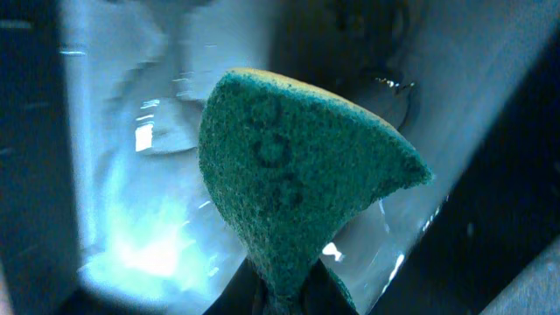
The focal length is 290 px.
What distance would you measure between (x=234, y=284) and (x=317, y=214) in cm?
2.5

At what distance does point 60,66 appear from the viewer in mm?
118

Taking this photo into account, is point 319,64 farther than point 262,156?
Yes

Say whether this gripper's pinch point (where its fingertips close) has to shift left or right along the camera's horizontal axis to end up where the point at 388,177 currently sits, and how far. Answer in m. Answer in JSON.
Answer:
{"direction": "right", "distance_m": 0.026}

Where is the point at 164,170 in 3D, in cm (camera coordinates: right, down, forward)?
(-5.7, 0.6, 13.7)

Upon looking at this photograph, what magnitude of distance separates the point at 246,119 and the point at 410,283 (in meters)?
0.12

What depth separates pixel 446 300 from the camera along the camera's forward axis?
121 millimetres

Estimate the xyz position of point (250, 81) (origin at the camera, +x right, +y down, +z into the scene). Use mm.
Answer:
(-7, -18, 67)

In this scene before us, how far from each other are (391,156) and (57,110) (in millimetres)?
139

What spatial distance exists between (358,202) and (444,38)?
6.9 cm

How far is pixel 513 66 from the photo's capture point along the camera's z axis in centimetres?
9.7

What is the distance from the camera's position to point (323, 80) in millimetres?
108

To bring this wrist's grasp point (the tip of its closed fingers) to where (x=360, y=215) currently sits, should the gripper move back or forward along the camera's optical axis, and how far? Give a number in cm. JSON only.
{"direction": "forward", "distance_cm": 3.6}

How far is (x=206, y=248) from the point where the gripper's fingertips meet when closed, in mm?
74

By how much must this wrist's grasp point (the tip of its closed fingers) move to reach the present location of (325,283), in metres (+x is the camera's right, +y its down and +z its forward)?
(0.011, -0.004, -0.029)

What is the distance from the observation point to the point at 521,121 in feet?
0.32

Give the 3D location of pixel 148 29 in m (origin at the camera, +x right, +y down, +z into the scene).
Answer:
(-0.053, -0.051, 0.111)

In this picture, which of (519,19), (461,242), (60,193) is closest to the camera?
(519,19)

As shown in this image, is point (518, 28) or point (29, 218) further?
point (29, 218)

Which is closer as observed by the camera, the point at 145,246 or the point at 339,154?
the point at 339,154

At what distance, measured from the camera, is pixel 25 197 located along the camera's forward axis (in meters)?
0.13

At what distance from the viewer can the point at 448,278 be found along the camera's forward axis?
120 mm

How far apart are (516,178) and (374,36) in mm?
71

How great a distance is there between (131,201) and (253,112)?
116 millimetres

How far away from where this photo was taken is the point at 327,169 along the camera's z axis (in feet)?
0.22

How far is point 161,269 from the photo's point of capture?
0.17 m

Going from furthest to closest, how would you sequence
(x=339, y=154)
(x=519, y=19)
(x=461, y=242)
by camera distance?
(x=461, y=242) → (x=519, y=19) → (x=339, y=154)
